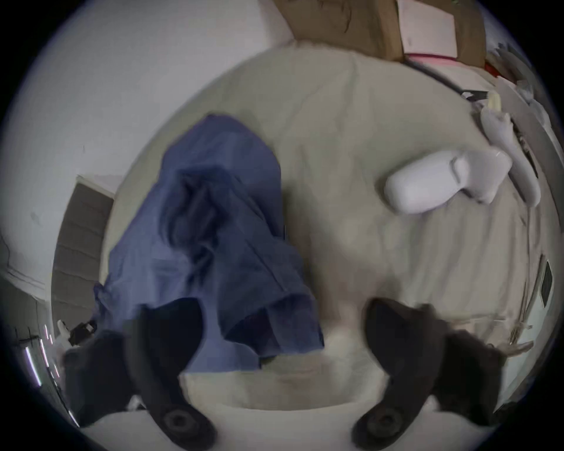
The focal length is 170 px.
depth to pixel (230, 97) - 26.8 cm
Euclidean distance pixel (339, 272) to pixel (230, 97) - 36.9 cm
pixel (358, 263)-to-pixel (349, 151) depth gap - 2.7 cm
more remote of pixel (323, 132) and pixel (357, 260) - pixel (323, 132)
